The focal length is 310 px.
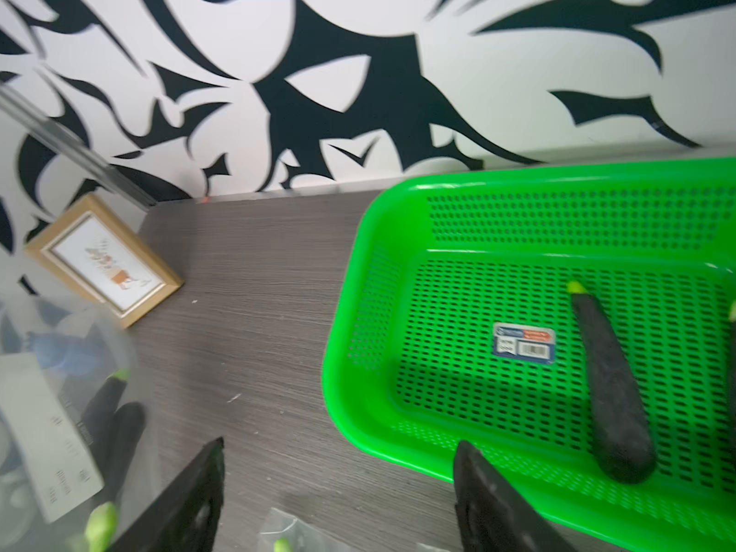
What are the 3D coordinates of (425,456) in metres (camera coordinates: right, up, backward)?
(0.043, -0.129, -0.240)

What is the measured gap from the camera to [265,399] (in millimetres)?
407

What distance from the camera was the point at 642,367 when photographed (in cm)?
29.4

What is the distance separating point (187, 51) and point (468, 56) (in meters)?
0.339

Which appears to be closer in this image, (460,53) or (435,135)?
(460,53)

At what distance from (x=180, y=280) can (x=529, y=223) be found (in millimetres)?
560

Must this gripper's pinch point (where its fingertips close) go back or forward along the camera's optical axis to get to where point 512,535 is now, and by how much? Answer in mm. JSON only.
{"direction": "back", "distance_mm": 29}

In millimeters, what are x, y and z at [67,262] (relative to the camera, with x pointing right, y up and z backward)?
(-501, 21, -473)

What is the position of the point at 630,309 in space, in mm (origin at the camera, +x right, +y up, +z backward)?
(247, -30, -316)

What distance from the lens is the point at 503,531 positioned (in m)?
0.070

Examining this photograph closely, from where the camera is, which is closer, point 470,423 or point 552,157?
point 470,423

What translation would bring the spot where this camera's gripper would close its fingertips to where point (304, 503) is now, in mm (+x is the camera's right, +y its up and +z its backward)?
(-65, -186, -245)

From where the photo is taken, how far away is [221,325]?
19.15 inches

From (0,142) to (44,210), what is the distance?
0.122 m

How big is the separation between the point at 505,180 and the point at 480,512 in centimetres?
29.3

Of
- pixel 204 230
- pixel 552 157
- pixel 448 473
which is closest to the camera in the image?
pixel 448 473

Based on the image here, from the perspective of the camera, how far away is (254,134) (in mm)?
477

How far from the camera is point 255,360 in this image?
438 mm

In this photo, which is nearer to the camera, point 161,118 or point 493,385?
point 493,385

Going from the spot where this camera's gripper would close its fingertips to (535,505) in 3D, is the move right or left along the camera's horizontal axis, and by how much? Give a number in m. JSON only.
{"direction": "right", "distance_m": 0.117}

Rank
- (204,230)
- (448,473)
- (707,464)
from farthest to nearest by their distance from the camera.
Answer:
1. (204,230)
2. (707,464)
3. (448,473)

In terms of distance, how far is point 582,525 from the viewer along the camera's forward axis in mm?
202

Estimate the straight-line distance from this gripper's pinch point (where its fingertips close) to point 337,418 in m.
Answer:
0.185

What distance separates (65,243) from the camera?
18.17 inches

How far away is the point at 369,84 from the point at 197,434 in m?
0.489

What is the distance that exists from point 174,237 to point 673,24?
2.506 ft

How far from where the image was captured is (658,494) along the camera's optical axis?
0.842 feet
